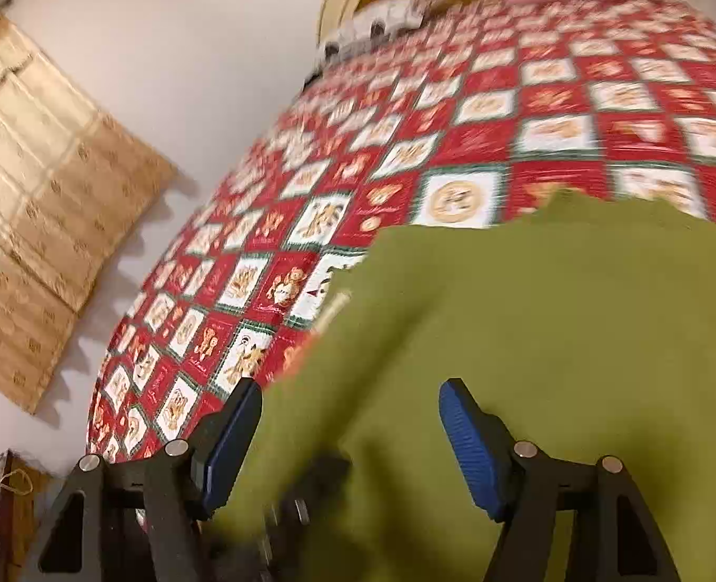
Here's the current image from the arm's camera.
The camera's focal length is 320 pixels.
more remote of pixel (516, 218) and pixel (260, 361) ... pixel (260, 361)
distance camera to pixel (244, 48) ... 152.0cm
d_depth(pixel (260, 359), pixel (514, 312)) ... 12.6cm
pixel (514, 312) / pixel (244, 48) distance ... 219.0cm
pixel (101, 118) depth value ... 106.0cm
